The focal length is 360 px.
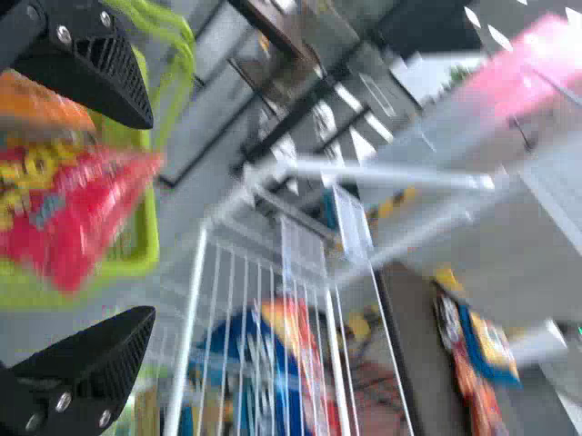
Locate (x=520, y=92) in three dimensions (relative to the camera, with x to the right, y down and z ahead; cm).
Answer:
(111.7, -61.6, 175.8)

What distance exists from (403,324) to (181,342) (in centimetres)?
92.4

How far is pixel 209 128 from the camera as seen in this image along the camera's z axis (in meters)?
2.445

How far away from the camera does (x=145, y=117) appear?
149 millimetres

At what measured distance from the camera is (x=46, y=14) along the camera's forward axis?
0.094 meters

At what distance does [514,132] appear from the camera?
5.594 feet

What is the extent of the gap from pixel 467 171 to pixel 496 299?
0.650 m

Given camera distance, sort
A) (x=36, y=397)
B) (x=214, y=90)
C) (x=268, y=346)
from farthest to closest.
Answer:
(x=214, y=90)
(x=268, y=346)
(x=36, y=397)

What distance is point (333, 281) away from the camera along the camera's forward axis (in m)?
0.615

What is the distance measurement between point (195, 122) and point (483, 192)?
2.197 meters

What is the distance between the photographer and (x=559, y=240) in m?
1.435

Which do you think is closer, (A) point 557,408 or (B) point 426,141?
(B) point 426,141

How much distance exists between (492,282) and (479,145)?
707 millimetres

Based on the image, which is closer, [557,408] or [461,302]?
[461,302]

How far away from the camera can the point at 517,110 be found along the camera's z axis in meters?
1.760

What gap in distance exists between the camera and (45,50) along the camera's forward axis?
9.9 centimetres

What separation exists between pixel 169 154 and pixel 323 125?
2347mm

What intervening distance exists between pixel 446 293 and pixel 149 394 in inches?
49.18

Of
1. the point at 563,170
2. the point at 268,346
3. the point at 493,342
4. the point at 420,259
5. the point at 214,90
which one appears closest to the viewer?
the point at 563,170

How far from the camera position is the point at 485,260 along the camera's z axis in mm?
1556

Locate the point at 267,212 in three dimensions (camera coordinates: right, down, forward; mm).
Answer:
(-176, -25, 2331)

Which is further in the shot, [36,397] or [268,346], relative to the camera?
[268,346]

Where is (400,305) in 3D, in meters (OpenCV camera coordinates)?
(0.354, 0.303, 1.201)
